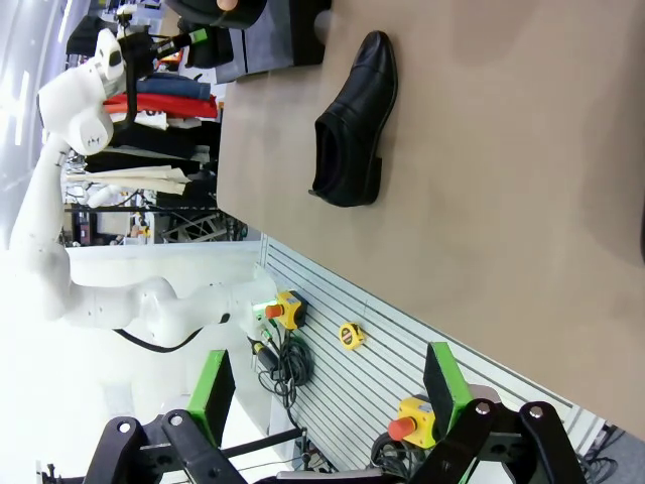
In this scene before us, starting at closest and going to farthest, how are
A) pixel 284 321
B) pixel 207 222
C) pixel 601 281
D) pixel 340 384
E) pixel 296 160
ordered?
pixel 601 281
pixel 296 160
pixel 340 384
pixel 284 321
pixel 207 222

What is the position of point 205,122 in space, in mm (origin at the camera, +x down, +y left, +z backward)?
(-716, 668, -1929)

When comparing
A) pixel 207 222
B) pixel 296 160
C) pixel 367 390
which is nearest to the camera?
pixel 296 160

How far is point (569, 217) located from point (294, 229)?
0.532m

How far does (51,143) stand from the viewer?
532mm

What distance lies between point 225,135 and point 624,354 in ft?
3.570

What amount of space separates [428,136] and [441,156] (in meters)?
0.036

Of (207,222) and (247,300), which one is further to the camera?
(207,222)

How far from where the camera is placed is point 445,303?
0.455 meters

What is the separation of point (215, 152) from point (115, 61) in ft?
4.879

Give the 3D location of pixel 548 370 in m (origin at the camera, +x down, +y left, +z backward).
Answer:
(0.135, -0.250, -0.334)

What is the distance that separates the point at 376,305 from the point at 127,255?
5.366ft

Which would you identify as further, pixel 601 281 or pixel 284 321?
pixel 284 321

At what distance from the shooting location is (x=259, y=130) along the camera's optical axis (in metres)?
0.862

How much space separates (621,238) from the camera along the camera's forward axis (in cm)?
26.8

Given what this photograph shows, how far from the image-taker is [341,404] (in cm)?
88.5

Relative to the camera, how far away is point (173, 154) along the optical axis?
1.809 meters

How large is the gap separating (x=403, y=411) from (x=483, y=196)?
429 mm

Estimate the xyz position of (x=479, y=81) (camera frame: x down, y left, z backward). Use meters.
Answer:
(-0.203, -0.191, -0.385)

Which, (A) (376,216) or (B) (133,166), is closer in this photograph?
(A) (376,216)

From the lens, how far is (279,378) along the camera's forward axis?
1.053 m

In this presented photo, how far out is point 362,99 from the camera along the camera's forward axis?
0.474m

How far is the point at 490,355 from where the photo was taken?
1.310 feet
